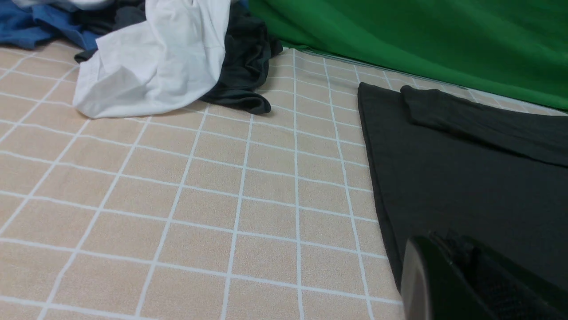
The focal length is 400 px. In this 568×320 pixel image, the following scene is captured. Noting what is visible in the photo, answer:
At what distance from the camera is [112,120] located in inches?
14.61

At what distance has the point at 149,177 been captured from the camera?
0.322 m

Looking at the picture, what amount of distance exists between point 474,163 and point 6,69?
50.0 cm

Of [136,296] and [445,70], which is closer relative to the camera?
[136,296]

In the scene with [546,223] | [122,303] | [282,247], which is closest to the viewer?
[122,303]

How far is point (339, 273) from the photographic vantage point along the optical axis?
0.940 ft

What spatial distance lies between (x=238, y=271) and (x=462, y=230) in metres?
0.204

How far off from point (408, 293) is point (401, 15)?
572 mm

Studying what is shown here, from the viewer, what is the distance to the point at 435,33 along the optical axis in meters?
0.615

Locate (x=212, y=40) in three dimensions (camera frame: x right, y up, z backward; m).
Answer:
(-0.082, 0.141, -0.454)

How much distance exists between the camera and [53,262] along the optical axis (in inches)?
9.64

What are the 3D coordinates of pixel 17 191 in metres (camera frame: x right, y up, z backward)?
(-0.188, -0.019, -0.281)

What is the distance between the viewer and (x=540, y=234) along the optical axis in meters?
0.372

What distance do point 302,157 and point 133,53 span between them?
0.674ft

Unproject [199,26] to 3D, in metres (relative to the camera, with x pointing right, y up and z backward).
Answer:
(-0.096, 0.153, -0.446)

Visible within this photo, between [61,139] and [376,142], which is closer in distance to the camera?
[61,139]

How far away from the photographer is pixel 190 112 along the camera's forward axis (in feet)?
1.348

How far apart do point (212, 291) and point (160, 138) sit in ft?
0.547

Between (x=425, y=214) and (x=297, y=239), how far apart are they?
0.129 m

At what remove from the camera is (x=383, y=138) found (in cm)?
45.1

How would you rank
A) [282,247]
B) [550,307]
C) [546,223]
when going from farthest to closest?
[546,223] → [282,247] → [550,307]

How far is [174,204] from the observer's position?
30.4 centimetres

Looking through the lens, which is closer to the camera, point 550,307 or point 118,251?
point 550,307
